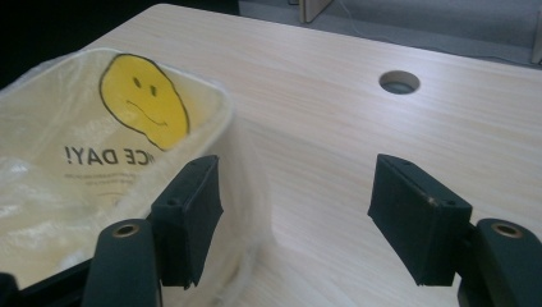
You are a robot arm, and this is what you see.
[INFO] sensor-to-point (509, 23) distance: 152 centimeters
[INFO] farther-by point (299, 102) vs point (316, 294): 14 centimeters
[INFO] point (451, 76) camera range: 36 centimeters
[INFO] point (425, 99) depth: 34 centimeters
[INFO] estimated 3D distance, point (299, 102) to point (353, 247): 19 centimeters
